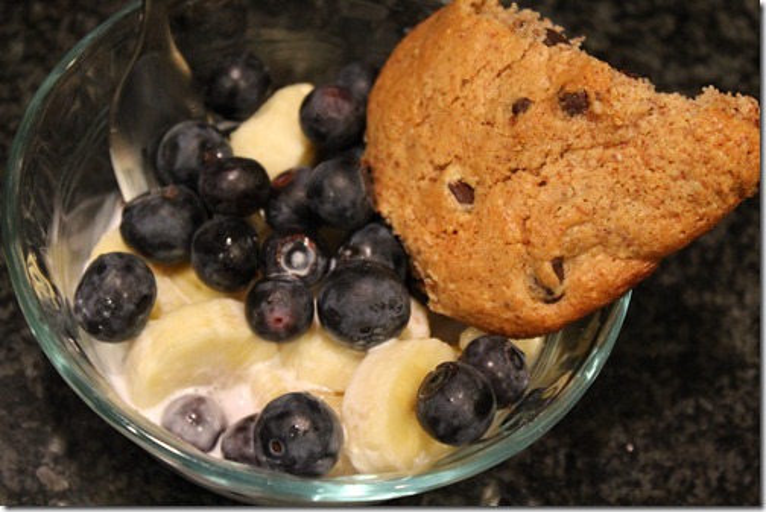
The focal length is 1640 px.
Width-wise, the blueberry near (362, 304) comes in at 1.7cm.
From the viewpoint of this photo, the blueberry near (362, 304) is 30.1cm away.
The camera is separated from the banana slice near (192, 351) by 30.6cm.
